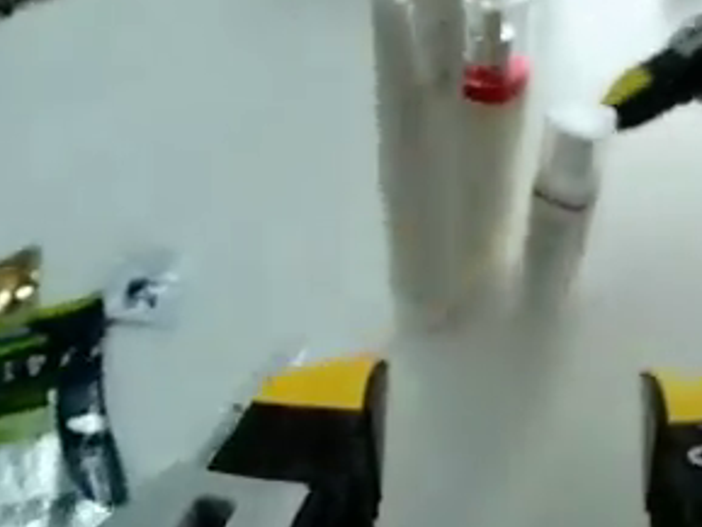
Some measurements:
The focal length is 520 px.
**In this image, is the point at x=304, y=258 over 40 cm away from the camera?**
nope

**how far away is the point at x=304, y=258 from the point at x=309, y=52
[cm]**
31.4 cm

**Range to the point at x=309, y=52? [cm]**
54.3 cm

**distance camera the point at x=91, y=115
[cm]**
47.5 cm

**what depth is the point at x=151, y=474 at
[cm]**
23.2 cm

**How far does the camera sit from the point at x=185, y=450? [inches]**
9.5 in

